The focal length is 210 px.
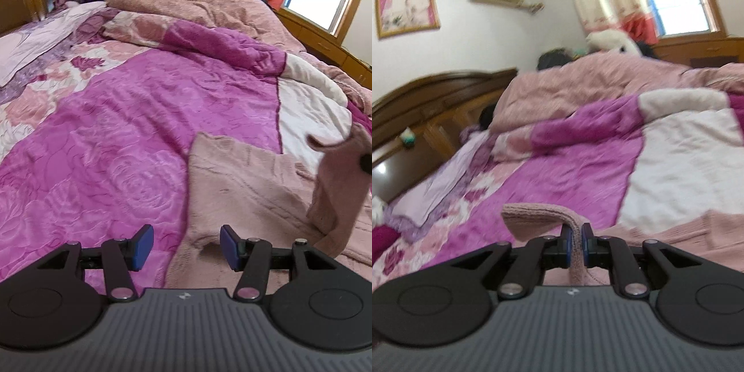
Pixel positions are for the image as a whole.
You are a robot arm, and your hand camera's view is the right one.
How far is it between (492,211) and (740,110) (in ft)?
2.31

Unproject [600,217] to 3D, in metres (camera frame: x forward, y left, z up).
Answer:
(0.370, -0.076, -0.056)

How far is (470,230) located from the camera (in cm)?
47.7

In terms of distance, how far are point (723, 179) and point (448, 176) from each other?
0.85 meters

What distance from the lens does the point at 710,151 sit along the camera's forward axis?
37.8cm

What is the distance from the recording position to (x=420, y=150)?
1031 millimetres

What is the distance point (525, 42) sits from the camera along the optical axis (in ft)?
6.88

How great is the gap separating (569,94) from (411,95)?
40.40 inches

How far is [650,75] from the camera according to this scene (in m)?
0.86

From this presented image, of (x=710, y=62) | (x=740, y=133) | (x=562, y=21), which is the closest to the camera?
(x=740, y=133)

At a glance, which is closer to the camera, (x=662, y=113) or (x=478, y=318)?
(x=478, y=318)

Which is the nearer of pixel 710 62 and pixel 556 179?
pixel 556 179

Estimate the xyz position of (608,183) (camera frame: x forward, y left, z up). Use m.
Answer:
(0.456, -0.109, 0.004)

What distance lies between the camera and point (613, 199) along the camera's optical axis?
1.328 ft

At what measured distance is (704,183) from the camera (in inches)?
12.51

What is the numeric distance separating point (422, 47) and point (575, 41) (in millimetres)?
1885

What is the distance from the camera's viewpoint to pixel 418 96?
1.08 metres
